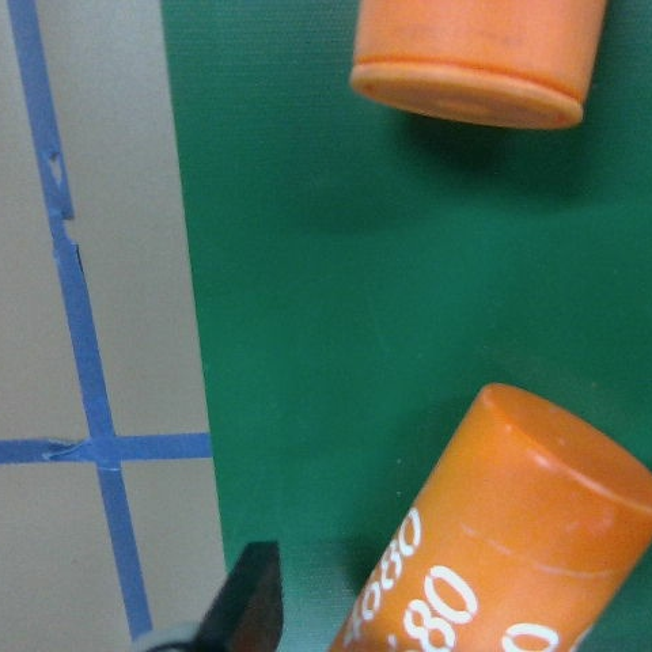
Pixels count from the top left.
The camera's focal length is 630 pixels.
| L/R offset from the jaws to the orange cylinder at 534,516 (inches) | 0.4 to the right |
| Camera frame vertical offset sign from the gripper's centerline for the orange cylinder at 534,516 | up |
